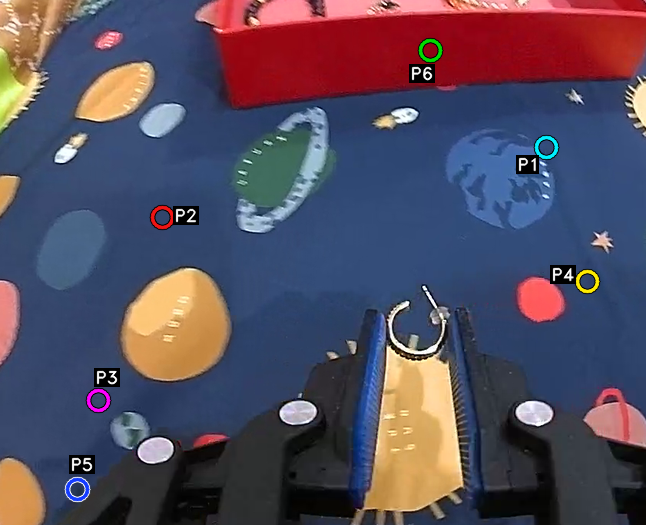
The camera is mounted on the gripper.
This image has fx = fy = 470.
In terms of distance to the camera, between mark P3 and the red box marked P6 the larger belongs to the red box marked P6.
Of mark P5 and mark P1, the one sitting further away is mark P1.
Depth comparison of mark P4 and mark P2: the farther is mark P2.
